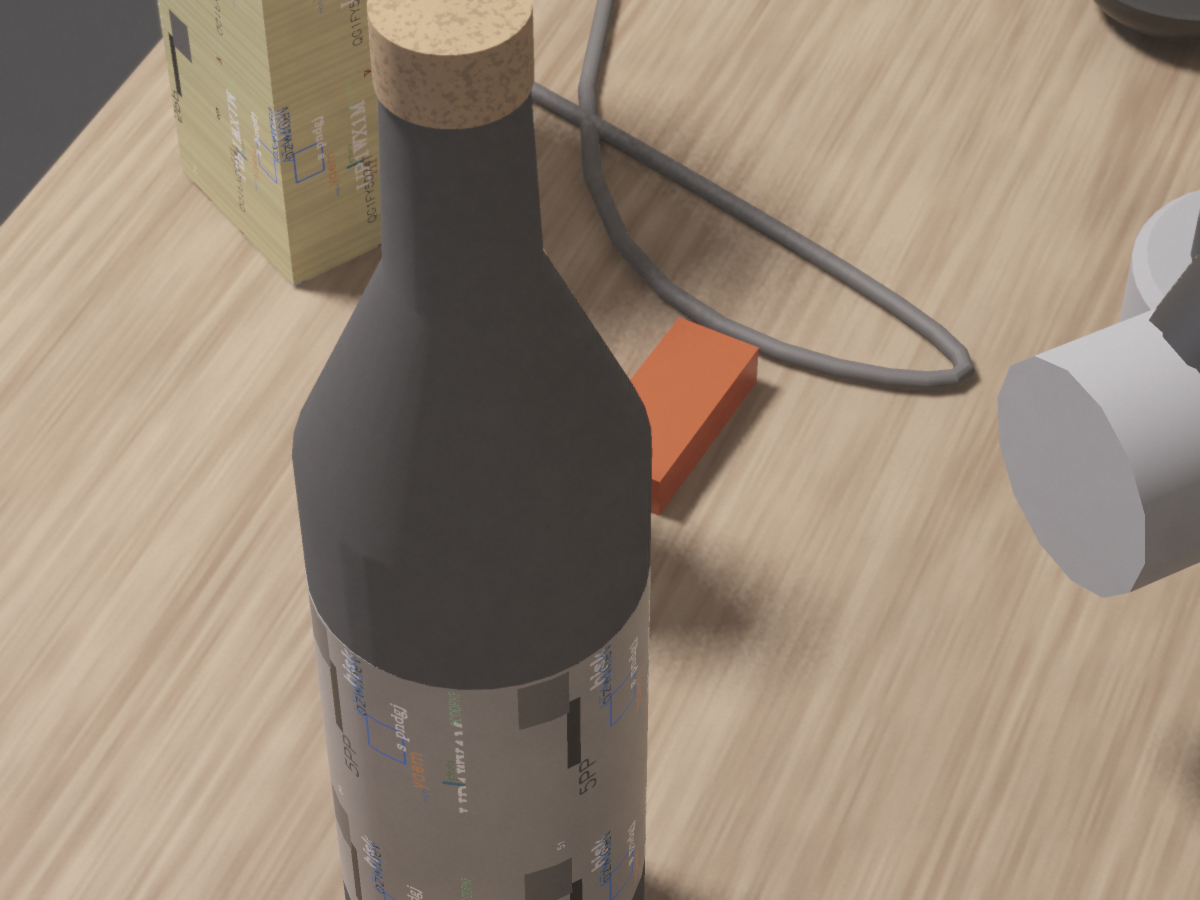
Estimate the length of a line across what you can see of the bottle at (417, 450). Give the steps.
Physical span ≈ 7.5 cm
Endpoints: (292, 450), (651, 450)
Apparent span = 651 - 292 = 359 px
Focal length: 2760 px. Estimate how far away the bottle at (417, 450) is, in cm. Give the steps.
Distance from the camera = focal length × physical span / apparent span = 2760 × 7.5 / 359 = 57.7 cm
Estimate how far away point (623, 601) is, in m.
0.59
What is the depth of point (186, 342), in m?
0.87
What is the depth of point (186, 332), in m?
0.87
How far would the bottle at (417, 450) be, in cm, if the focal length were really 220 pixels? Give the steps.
Distance from the camera = focal length × physical span / apparent span = 220 × 7.5 / 359 = 4.6 cm
